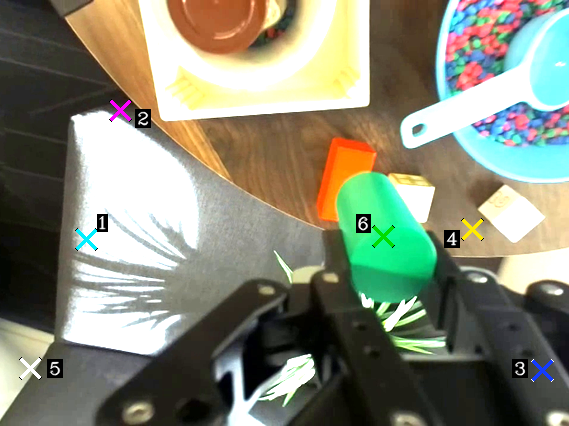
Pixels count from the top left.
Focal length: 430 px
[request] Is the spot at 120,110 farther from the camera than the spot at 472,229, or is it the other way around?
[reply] The spot at 120,110
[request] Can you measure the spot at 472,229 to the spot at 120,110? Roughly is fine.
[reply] About 92 cm
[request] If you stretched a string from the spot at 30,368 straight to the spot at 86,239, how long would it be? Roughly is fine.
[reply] About 82 cm
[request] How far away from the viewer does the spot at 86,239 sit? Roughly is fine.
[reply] About 109 cm
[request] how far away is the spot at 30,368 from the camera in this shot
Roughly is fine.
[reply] About 159 cm
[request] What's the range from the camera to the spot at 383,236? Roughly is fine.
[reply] About 13 cm
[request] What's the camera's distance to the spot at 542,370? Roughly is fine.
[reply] About 8 cm
